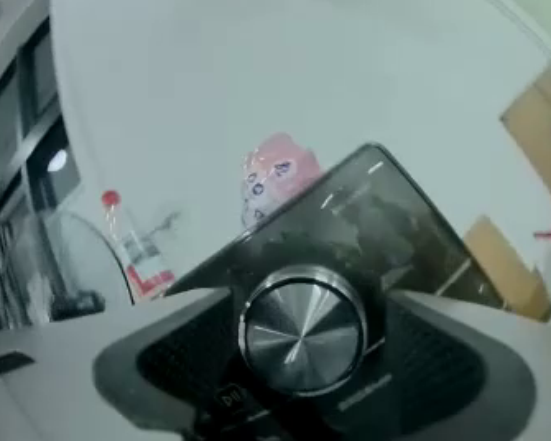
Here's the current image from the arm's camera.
(1) what depth is point 329,120 at
Round it.
Solution: 88 cm
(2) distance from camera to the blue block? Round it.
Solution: Not found
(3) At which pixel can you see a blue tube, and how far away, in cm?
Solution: Not in the image
(4) Can you measure the dial near 303,329 to point 341,9? Round it.
Solution: 129 cm
(5) depth of point 372,181
Round it.
Solution: 14 cm
